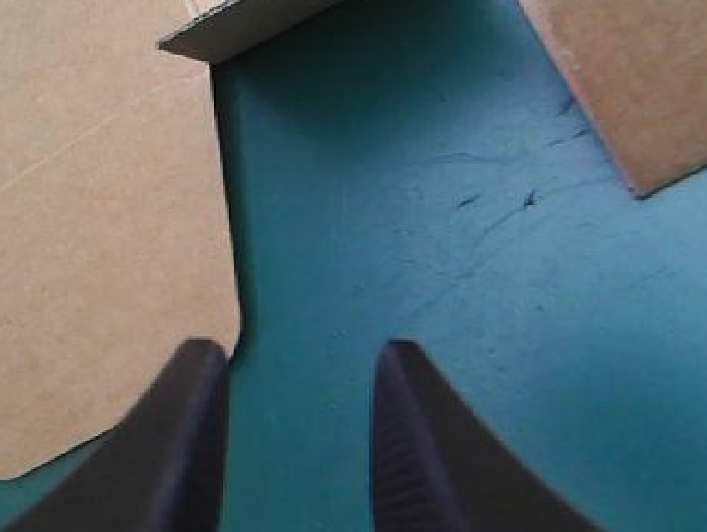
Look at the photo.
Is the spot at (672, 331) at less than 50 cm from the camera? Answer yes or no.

yes

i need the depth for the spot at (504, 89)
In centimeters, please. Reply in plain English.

Seen from the camera, the spot at (504, 89) lies at a depth of 28.9 cm.

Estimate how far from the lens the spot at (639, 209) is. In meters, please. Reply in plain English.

In this image, the depth of the spot at (639, 209) is roughly 0.273 m.

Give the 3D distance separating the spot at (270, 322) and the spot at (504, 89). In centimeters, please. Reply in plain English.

Taking depth into account, the spot at (270, 322) and the spot at (504, 89) are 10.7 cm apart.

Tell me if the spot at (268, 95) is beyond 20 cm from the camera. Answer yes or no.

yes

